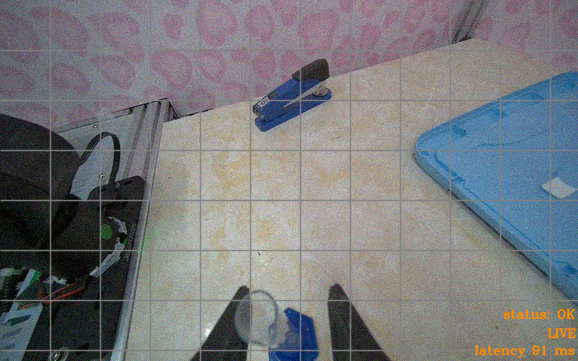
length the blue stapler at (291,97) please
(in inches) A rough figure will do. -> 6
